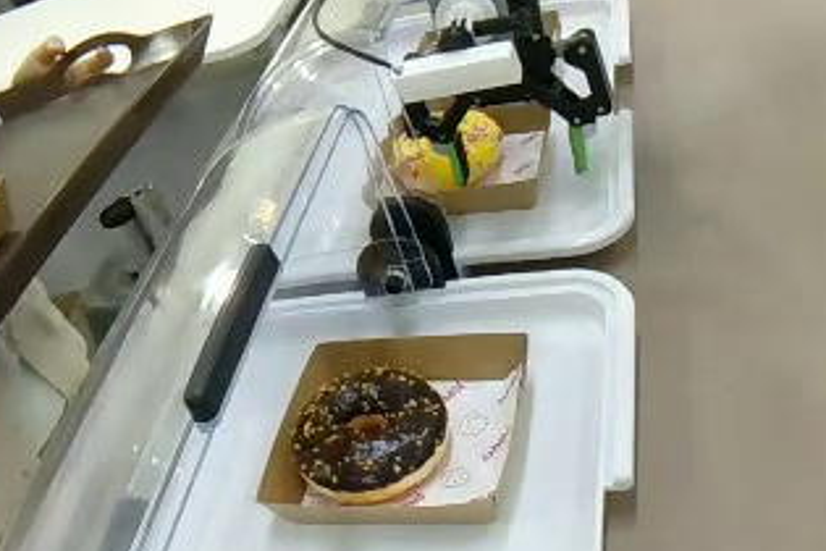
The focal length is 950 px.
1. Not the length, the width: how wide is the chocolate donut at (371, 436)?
93 mm
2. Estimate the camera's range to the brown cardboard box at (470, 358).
584 mm
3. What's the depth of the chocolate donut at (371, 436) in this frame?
545 mm
